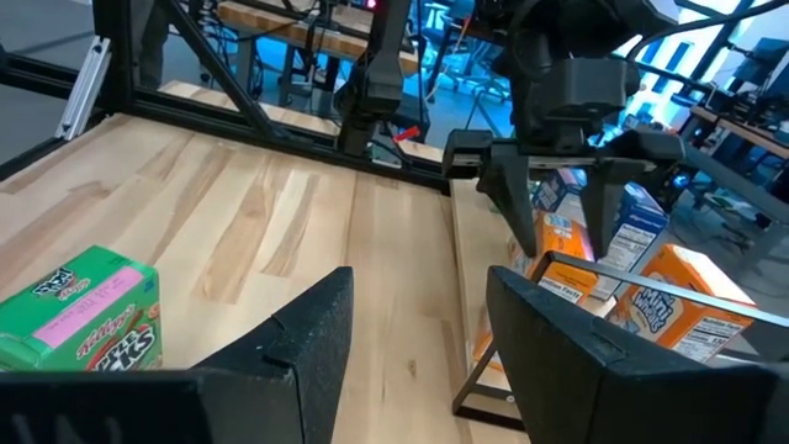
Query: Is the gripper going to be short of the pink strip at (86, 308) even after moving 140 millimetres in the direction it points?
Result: No.
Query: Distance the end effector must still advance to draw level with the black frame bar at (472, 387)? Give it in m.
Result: 0.163
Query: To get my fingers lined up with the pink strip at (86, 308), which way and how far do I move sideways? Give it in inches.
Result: left 6.3
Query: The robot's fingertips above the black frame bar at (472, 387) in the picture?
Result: Yes.
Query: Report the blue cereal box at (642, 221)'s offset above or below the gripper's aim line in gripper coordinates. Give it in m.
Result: down 0.091
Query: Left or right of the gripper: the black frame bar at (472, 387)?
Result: right
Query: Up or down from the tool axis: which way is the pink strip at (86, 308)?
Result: down
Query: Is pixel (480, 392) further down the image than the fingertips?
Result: Yes.
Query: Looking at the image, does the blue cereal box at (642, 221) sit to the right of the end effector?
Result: Yes.
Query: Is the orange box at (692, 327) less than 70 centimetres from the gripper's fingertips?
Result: Yes.
